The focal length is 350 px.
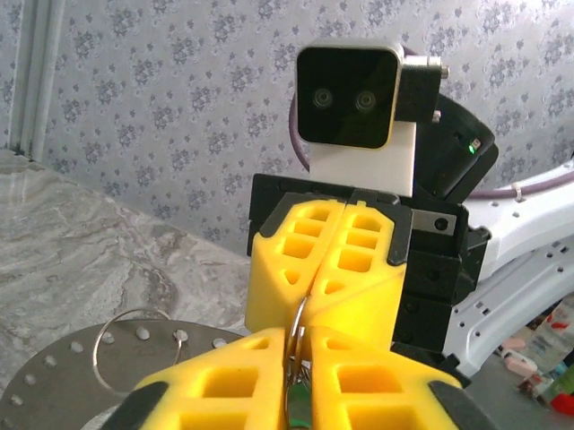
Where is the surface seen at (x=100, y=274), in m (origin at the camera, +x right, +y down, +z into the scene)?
(-0.266, 0.082, 0.487)

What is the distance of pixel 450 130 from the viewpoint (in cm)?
21.2

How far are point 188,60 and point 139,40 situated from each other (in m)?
0.096

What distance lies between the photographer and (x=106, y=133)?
2.300 ft

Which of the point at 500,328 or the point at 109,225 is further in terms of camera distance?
the point at 109,225

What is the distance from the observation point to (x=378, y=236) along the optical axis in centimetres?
12.2

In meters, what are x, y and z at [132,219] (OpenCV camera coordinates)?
(-0.285, 0.008, 0.628)

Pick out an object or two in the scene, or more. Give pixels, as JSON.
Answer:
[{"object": "separate thin wire hoop", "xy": [134, 349]}]

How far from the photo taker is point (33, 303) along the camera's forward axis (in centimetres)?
40.6

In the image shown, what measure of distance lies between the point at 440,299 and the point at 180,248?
52.8 cm

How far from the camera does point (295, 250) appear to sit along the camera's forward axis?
0.118 m

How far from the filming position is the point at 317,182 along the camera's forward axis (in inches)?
6.46

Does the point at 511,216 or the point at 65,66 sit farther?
the point at 65,66

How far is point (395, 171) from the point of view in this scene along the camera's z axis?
0.161 m

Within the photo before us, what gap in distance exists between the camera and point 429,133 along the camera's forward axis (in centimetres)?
21.5

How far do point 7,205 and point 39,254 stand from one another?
0.123 meters

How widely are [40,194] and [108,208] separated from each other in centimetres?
10.4

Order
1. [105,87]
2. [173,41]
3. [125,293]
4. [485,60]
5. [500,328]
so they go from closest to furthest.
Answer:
[500,328], [125,293], [485,60], [173,41], [105,87]
